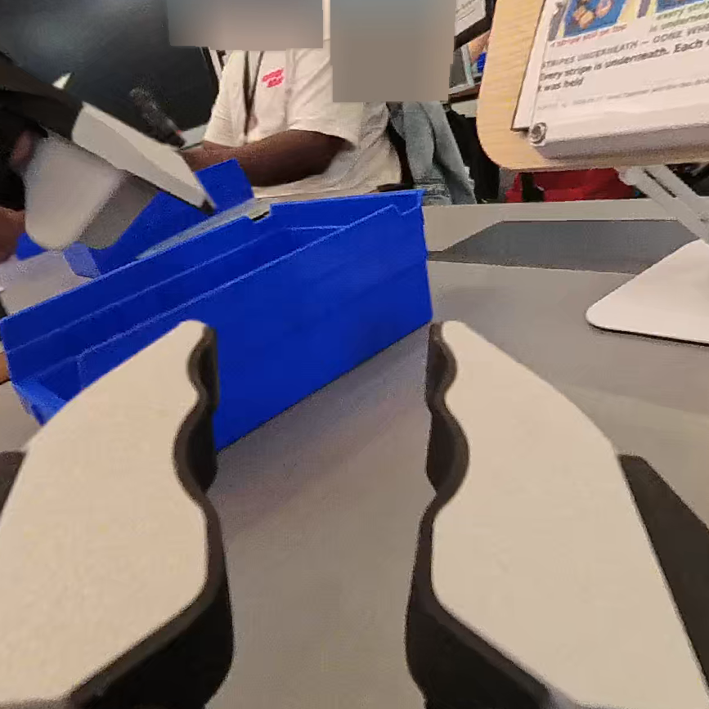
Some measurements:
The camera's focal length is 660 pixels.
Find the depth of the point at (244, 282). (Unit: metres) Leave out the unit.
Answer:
0.401
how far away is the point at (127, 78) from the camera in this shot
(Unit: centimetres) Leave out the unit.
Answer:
388.0
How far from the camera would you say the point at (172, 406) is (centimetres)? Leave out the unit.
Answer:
9.9
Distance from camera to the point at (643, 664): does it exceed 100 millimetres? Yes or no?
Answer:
No
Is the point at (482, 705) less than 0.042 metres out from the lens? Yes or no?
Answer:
No
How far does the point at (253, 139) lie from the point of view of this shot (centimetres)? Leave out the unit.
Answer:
146.7
